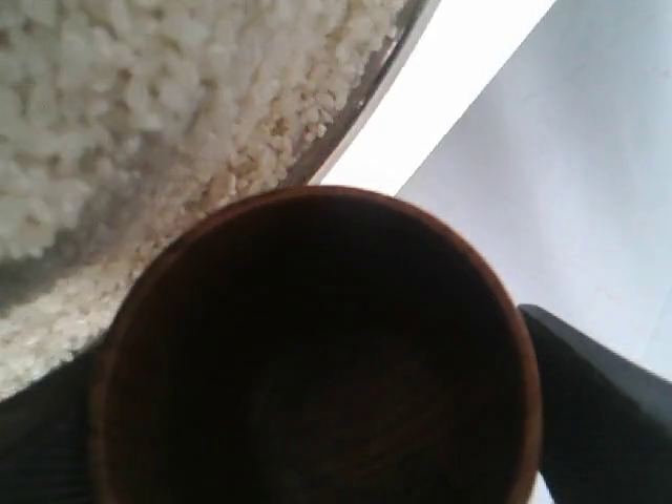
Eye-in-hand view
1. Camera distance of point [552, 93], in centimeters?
I'd say 51.9 cm.
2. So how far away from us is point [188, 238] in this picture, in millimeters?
I'd say 91 mm.
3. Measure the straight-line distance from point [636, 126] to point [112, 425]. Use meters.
About 0.539 m apart.
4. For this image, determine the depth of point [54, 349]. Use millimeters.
Its depth is about 113 mm.
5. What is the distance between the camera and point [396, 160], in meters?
Around 0.303 m.
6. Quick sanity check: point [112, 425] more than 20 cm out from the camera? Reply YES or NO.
NO.
